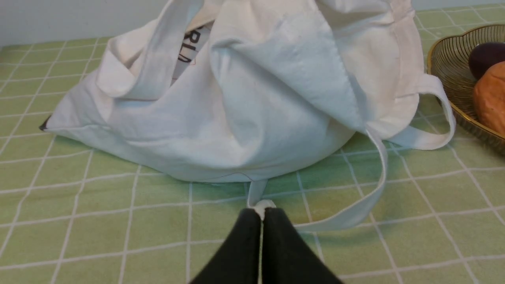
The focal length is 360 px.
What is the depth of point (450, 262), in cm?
25.9
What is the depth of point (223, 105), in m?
0.23
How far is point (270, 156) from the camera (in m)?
0.25
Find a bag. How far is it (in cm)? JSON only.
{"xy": [256, 118], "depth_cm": 23.2}
